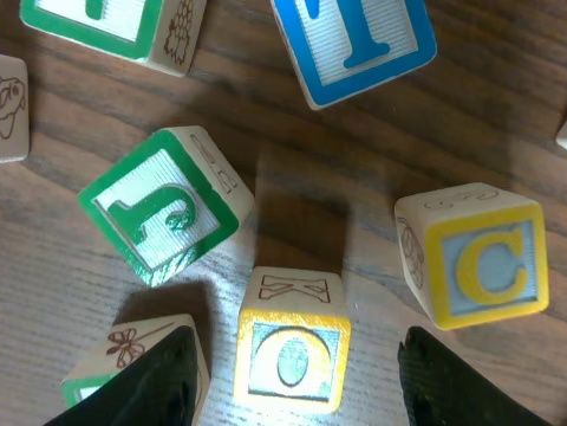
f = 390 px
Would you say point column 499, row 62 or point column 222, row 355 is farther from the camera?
point column 222, row 355

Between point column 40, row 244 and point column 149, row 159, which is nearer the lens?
point column 149, row 159

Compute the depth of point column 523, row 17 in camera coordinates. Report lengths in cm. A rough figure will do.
11

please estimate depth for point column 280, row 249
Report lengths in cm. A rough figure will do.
13

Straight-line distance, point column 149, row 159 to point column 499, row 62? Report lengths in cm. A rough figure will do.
10

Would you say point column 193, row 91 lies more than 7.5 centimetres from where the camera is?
Yes.

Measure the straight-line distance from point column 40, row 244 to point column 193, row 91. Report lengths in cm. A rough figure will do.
7

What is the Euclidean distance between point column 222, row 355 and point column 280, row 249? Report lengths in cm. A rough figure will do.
4

